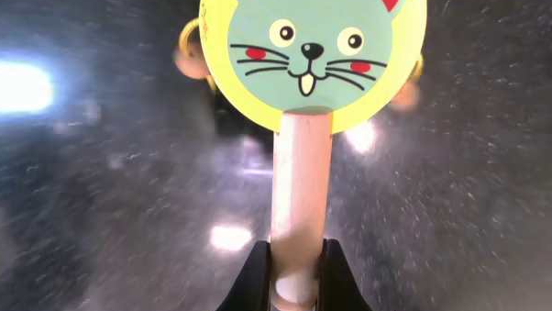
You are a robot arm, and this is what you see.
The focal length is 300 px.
Between pixel (492, 3) and the cat-face rattle at (313, 56), the one that comes first in depth is the cat-face rattle at (313, 56).
Pixel (541, 72) has a depth from the camera of 108 millimeters.
The camera sees pixel (53, 131) at a depth of 116 millimeters.
The z-distance from the camera to pixel (21, 186) is 128 millimeters.
In camera coordinates, pixel (548, 161) has a depth of 125 millimeters.
In the real scene, pixel (527, 60) and the cat-face rattle at (313, 56) are separated by 84 millimeters, point to point.
Measured point to point, pixel (548, 161) and pixel (498, 295) are 86 millimeters apart.
